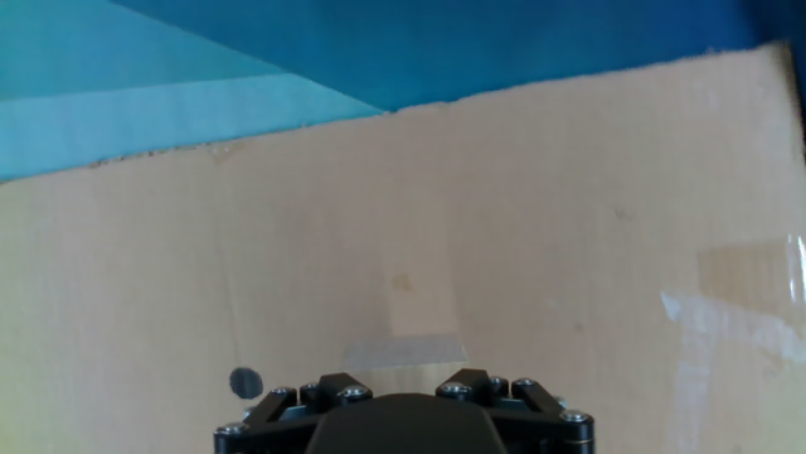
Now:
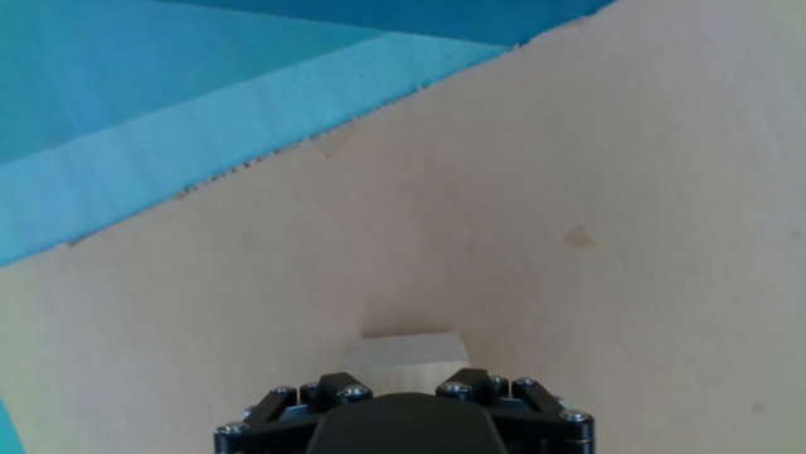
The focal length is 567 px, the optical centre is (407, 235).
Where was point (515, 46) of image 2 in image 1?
[386, 111]
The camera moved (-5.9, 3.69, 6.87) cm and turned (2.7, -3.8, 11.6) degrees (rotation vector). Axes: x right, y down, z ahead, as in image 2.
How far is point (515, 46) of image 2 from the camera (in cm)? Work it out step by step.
Same point in image 1: (386, 111)
Lens distortion: small
With the camera's turn undone = (386, 111) rotated by (-2.7, 3.8, -11.6) degrees = (402, 142)
Disparity in x = 402 - 515 = -113 px
Pixels from centre = 402 - 407 = -5 px
Depth = (focal length · move right - pixels from centre · move ahead) / disparity = (567 · (-5.9) - (-5) · 6.87) / (-113) = (-3345.3 - (-34.35)) / (-113) = -3310.95 / (-113) = 29.3 cm
